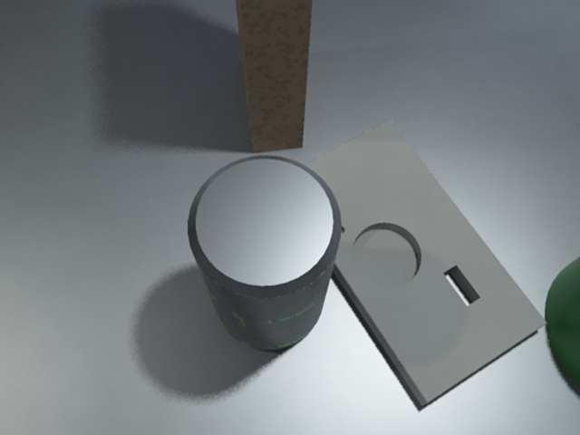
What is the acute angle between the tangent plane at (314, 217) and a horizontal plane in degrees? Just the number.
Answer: 0
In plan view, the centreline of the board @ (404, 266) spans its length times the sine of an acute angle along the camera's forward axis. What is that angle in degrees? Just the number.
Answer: 59
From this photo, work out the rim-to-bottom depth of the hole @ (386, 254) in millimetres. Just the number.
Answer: 9
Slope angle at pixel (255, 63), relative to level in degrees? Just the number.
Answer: 90
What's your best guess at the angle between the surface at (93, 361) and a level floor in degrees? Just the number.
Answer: 0
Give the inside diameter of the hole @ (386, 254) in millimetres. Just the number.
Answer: 42
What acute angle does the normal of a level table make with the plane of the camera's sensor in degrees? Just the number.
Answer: 67
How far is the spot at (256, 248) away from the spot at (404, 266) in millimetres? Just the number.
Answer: 148
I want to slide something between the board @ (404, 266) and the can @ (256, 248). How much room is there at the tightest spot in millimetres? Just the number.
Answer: 9
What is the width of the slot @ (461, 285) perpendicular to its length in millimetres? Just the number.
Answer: 10
